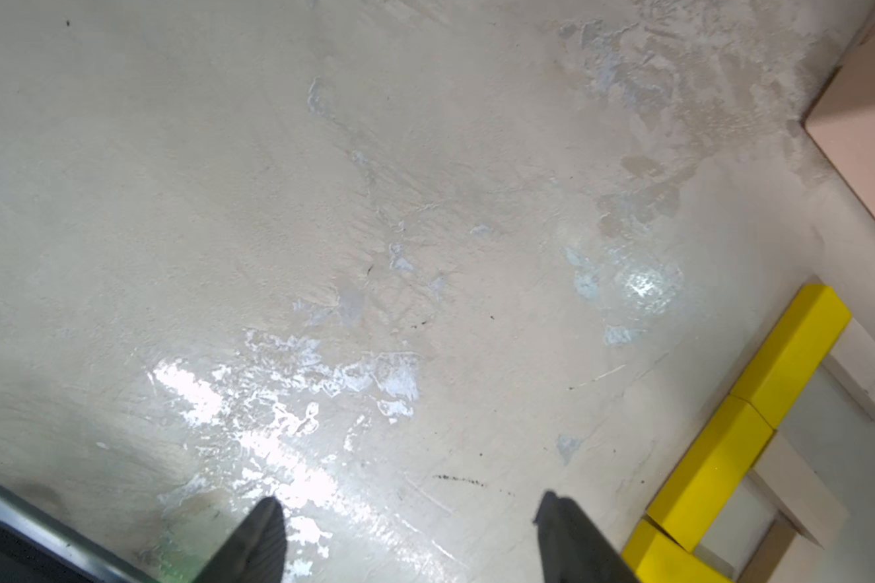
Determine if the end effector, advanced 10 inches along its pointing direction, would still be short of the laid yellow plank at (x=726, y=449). No.
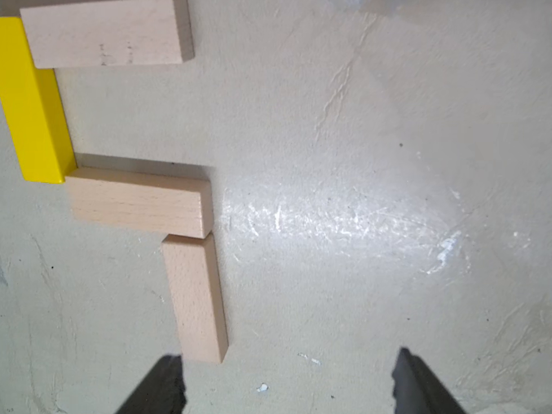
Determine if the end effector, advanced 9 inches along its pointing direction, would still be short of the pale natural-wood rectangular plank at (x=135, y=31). No.
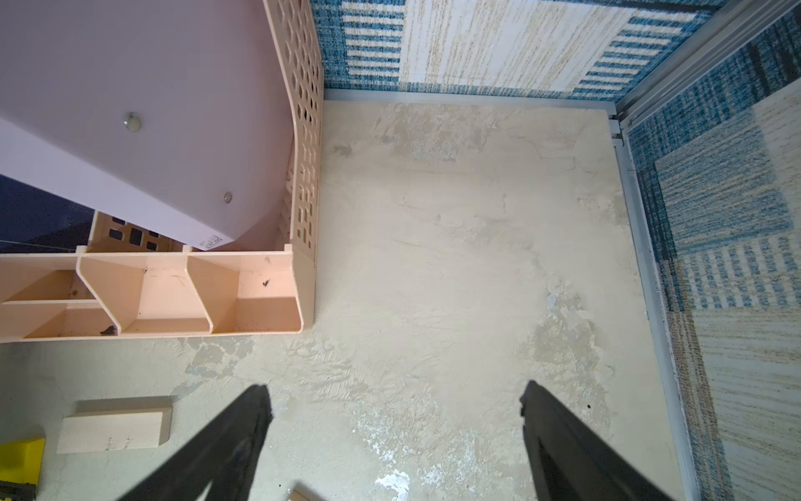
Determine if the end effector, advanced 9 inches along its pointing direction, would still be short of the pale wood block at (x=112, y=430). No.
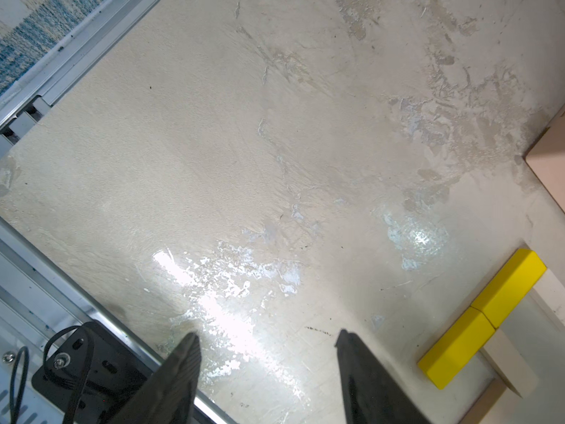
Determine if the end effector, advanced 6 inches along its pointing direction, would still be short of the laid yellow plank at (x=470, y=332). No.
